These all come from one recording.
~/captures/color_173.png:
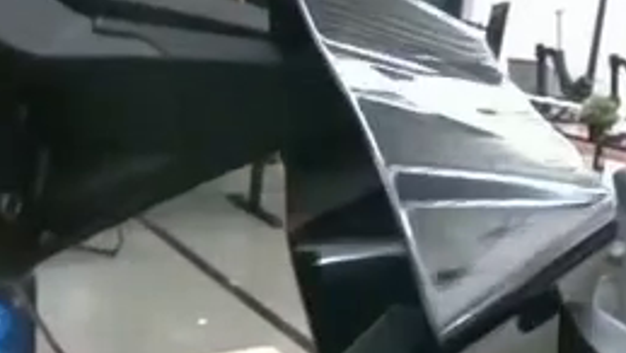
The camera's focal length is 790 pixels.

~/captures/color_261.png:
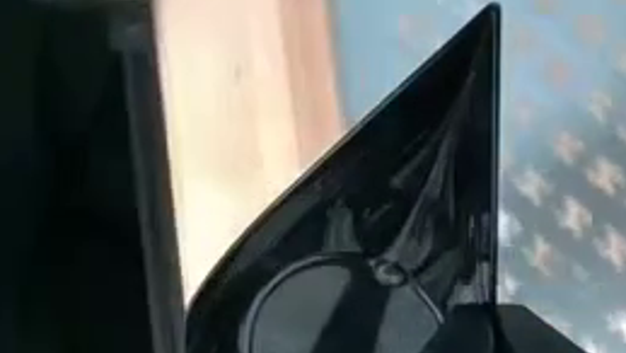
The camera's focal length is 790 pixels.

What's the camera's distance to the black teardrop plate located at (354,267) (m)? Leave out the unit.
0.128
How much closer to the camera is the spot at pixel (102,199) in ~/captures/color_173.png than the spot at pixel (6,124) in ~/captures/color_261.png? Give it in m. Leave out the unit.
0.531
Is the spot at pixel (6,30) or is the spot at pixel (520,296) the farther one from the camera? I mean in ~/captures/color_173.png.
spot at pixel (6,30)
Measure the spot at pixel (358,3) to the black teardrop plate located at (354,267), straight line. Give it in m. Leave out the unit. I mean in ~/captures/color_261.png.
0.079
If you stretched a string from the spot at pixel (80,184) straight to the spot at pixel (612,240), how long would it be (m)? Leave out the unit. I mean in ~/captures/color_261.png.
0.598
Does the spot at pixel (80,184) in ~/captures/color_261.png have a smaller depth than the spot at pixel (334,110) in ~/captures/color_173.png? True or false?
False
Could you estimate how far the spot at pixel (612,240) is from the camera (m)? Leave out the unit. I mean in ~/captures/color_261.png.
0.161
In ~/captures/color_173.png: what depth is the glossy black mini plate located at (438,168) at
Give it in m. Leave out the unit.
0.103
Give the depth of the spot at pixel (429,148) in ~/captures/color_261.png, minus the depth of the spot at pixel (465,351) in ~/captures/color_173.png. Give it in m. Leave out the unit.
0.033
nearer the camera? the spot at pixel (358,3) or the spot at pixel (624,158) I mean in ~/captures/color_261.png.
spot at pixel (624,158)
